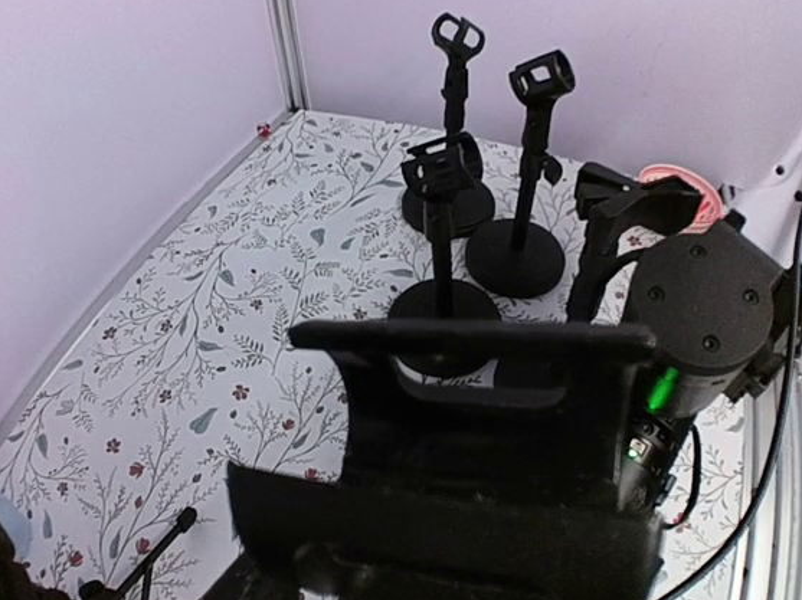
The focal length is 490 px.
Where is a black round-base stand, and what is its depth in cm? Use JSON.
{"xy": [526, 272], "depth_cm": 51.1}
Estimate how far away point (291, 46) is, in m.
0.743
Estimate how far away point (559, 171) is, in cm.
41.6
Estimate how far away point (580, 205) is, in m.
0.273
